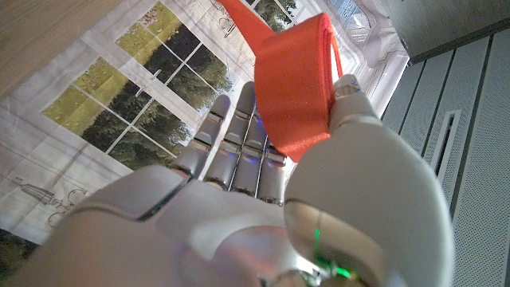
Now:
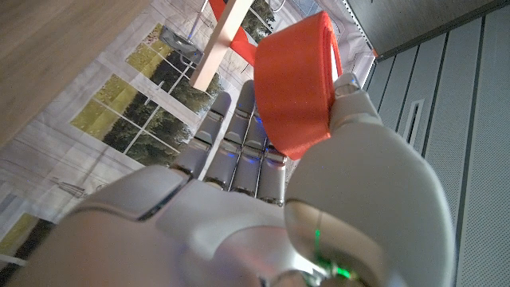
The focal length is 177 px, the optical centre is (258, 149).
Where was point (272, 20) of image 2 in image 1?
[294, 7]
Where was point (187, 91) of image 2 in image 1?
[188, 83]
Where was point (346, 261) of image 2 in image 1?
on the gripper
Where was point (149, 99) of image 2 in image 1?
[141, 89]
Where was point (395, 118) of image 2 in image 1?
[426, 126]
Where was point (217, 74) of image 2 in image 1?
[224, 65]
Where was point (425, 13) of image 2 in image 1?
[465, 12]
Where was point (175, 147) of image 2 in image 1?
[169, 148]
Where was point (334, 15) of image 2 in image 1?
[364, 7]
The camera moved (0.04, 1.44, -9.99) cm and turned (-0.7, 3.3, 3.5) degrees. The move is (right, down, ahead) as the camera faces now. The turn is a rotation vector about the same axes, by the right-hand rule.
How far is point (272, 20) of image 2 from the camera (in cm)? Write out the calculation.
Match in image 1: (294, 7)
Lens distortion: small, but non-square pixels can throw off triangulation
Depth by eye ≈ 70.2 cm
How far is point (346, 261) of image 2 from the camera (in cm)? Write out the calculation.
Match in image 1: it moves with the camera, so can't triangulate
Depth by eye ≈ 4.6 cm
